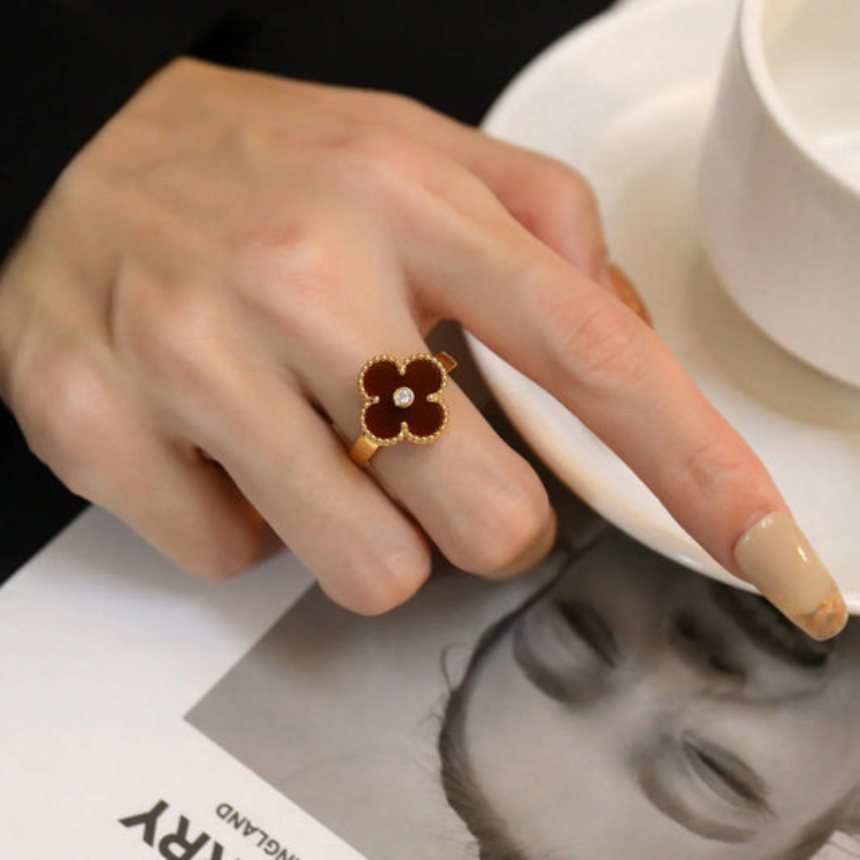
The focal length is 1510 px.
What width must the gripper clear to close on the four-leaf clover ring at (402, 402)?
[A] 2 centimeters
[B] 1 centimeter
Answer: A
